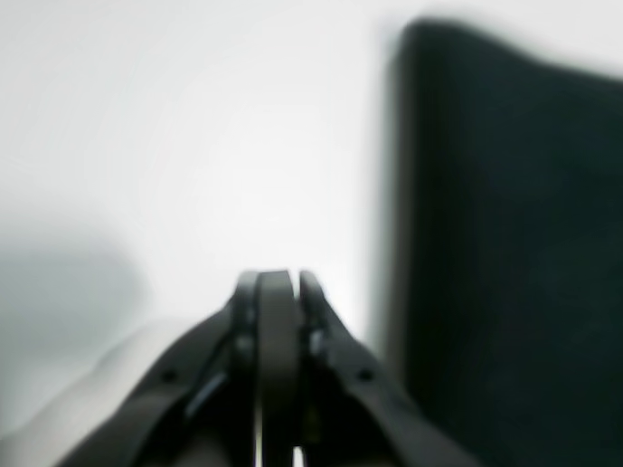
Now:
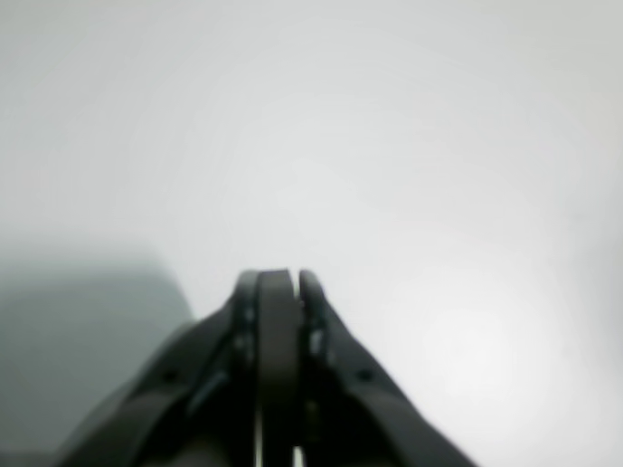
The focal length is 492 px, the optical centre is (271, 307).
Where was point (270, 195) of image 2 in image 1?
[206, 262]
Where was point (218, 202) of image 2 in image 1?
[153, 264]
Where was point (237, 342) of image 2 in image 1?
on the gripper
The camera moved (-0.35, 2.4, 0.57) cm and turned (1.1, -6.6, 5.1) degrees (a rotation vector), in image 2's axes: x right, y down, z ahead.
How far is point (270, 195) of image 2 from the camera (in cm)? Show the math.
In image 1: (206, 262)
Lens distortion: small
Without the rotation = (206, 262) rotated by (-1.1, 6.6, -5.1) degrees = (260, 275)
Disparity in y = 275 - 195 = 80 px
Pixels from centre = 275 - 307 = -32 px
Depth = (focal length · move down - pixels from centre · move ahead) / disparity = (492 · 2.4 - (-32) · 0.57) / 80 = (1180.8 - (-18.24)) / 80 = 1199.04 / 80 = 15.0 cm
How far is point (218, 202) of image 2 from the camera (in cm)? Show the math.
In image 1: (153, 264)
Lens distortion: small
Without the rotation = (153, 264) rotated by (-1.1, 6.6, -5.1) degrees = (209, 282)
Disparity in y = 282 - 202 = 80 px
Pixels from centre = 282 - 307 = -25 px
Depth = (focal length · move down - pixels from centre · move ahead) / disparity = (492 · 2.4 - (-25) · 0.57) / 80 = (1180.8 - (-14.25)) / 80 = 1195.05 / 80 = 14.9 cm
